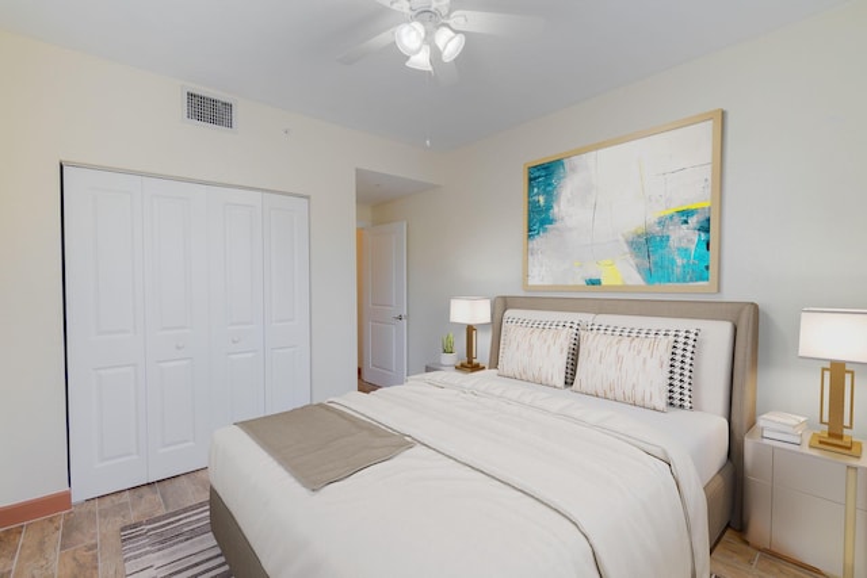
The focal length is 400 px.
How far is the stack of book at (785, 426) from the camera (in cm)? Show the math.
Edge pixels: (757, 421), (803, 432)
Real size ≈ 22.9 cm
Apparent size = √((803 − 757)² + (432 − 421)²) = 47 px
Distance from the camera = focal length × real size ÷ apparent size = 400 × 22.9 ÷ 47 = 194.9 cm
